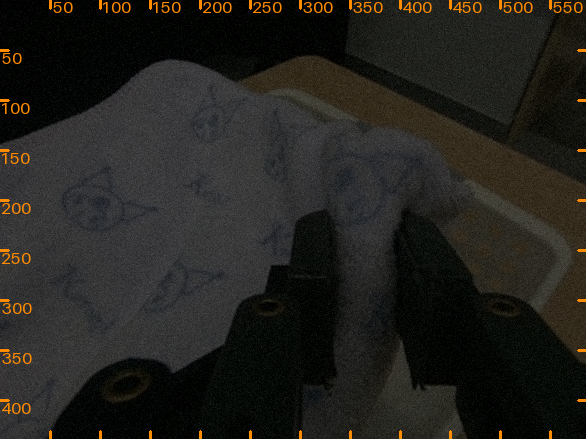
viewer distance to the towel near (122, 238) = 138 millimeters.
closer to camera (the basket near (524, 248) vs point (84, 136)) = Point (84, 136).
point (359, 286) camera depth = 88 millimeters.
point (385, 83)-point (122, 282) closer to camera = Point (122, 282).
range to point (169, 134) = 169 millimeters.
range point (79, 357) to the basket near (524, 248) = 195 millimeters.
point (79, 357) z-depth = 121 millimeters.
